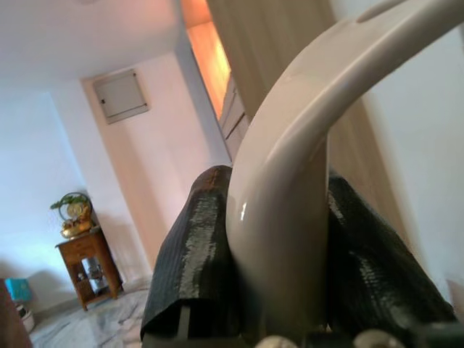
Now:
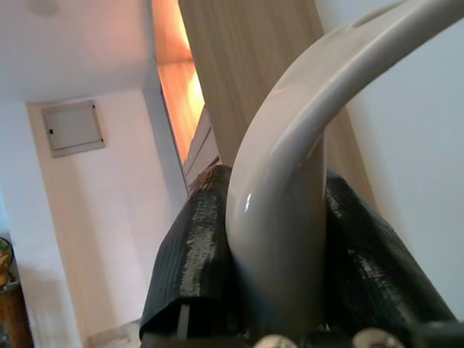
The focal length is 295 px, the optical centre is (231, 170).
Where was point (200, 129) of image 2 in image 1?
[229, 88]
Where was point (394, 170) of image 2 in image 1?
[388, 107]
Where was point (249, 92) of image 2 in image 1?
[265, 54]
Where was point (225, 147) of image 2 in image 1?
[248, 101]
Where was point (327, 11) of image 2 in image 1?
out of view
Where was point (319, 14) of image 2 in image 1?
out of view
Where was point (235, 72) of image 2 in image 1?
[252, 38]
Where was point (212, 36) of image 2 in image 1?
[230, 10]
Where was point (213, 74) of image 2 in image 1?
[234, 42]
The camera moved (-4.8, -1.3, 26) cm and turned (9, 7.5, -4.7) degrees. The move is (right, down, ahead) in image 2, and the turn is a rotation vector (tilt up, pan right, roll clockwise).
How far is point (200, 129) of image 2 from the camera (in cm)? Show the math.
Same point in image 1: (229, 88)
Lens distortion: small
Without the rotation = (229, 88) rotated by (-9, -7.5, 4.7) degrees = (195, 134)
Disparity in x = 195 - 200 = -5 px, too small to triangulate
Depth by eye ≈ 102.3 cm
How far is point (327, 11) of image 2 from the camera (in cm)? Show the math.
Same point in image 1: out of view, so can't triangulate
Depth by eye ≈ 87.6 cm
